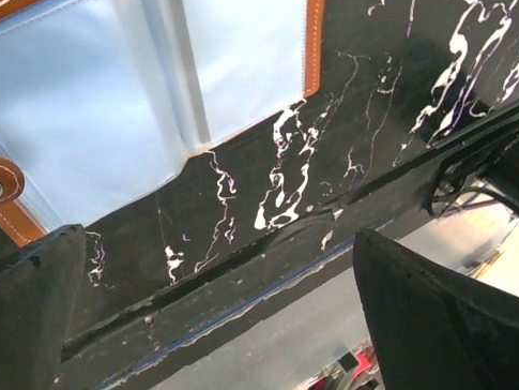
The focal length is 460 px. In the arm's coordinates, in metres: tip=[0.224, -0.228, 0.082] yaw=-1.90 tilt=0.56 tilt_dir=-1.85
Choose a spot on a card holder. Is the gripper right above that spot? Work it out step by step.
Card holder: at (110, 74)
Spot straight below the gripper: (140, 132)
Gap right in the image ≈ -0.007 m
Gap up in the image ≈ 0.028 m
Image right, in the arm's axes = (cos(yaw), sin(yaw)) = (cos(-1.90), sin(-1.90)) = (-0.323, -0.946)
Image up, in the arm's axes = (-sin(yaw), cos(yaw)) = (0.946, -0.323)
Move = gap right × image right + gap up × image up = -0.007 × (-0.323, -0.946) + 0.028 × (0.946, -0.323) = (0.029, -0.002) m
New position = tip + move = (0.224, -0.228) + (0.029, -0.002) = (0.253, -0.230) m
Distance to move = √(0.029² + (-0.002)²) = 0.029 m
Lined up (within 0.02 m)? 0.029 ≥ 0.02, so no
